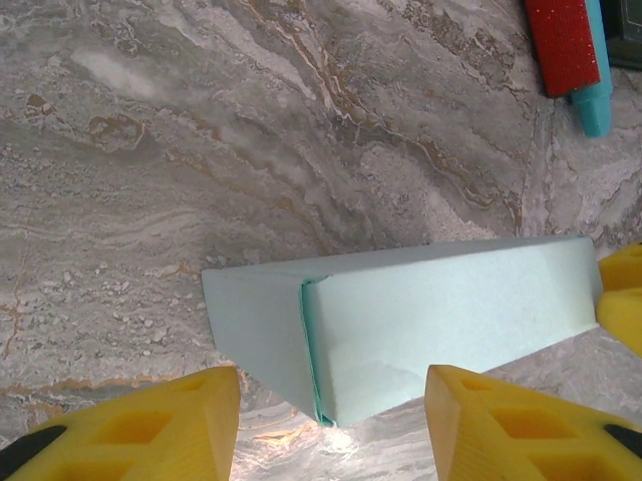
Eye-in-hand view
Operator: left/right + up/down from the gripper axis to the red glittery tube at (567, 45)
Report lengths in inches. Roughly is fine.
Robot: It's 8 inches right and 3 inches up.
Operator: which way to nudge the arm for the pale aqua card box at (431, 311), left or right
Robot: Pretty sure it's right.
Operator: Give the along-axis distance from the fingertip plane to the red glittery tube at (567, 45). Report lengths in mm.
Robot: About 296 millimetres, forward only.
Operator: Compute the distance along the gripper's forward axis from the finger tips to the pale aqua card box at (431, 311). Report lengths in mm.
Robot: Looks like 35 millimetres.
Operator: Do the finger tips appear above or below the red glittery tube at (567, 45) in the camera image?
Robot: The finger tips appear below the red glittery tube at (567, 45) in the camera image.
